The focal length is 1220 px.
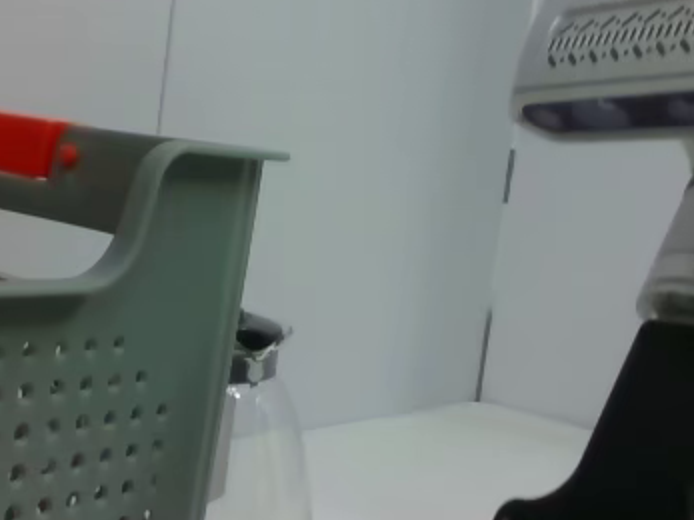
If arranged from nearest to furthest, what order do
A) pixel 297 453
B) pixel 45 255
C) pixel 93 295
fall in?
pixel 93 295, pixel 297 453, pixel 45 255

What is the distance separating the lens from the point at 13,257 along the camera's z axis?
624mm

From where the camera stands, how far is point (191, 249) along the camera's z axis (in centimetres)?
33.3

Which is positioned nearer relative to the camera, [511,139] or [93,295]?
[93,295]

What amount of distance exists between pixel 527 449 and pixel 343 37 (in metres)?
0.32

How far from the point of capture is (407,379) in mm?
922

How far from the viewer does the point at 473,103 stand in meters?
0.93

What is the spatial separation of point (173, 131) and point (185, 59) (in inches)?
1.63

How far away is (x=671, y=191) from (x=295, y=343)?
0.31m

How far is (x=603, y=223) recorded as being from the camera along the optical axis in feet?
3.12

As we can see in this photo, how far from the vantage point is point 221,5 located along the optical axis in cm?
69.6

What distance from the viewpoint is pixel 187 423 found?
13.69 inches

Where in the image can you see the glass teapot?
(253, 485)

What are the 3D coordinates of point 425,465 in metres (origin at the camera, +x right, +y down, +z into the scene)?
(0.050, 0.132, 0.795)

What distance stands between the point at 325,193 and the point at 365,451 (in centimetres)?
17.1

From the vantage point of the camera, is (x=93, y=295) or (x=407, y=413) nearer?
(x=93, y=295)

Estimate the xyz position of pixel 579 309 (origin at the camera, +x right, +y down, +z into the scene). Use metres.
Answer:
(0.178, 0.038, 0.963)

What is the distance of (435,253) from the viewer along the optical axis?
922 millimetres
